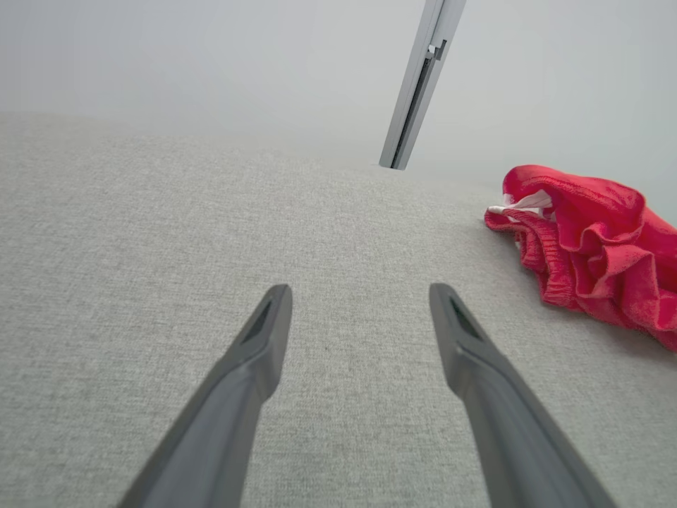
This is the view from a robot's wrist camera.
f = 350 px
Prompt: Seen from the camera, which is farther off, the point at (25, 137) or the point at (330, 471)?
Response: The point at (25, 137).

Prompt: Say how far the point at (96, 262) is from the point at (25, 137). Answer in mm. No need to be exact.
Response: 215 mm.

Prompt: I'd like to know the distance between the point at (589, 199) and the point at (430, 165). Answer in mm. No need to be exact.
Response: 606 mm.

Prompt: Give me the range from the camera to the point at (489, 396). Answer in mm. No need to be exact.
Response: 65 mm.

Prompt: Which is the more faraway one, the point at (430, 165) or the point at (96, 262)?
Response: The point at (430, 165).

